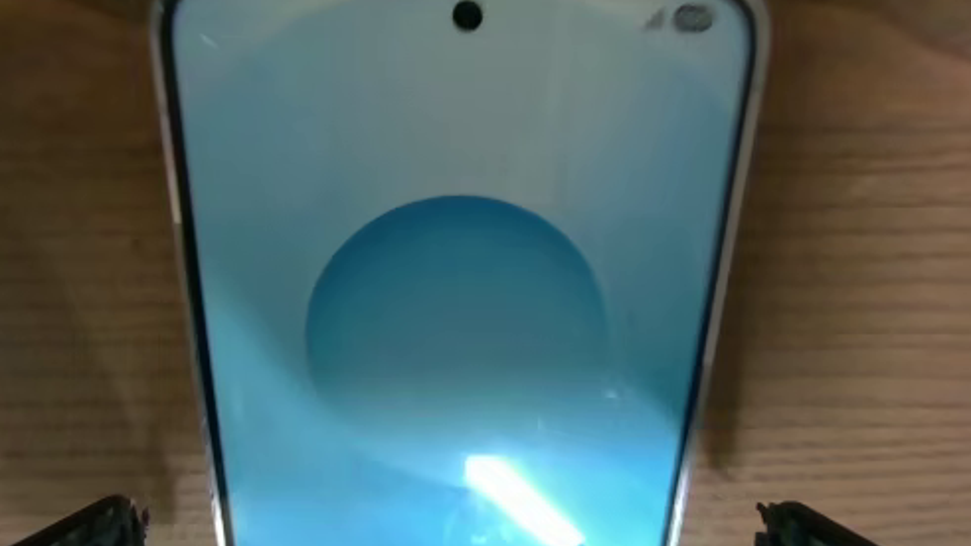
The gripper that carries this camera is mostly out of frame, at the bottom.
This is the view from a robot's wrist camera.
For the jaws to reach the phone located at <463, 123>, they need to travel 0.1 inches right, 2.3 inches up and 0.3 inches forward.
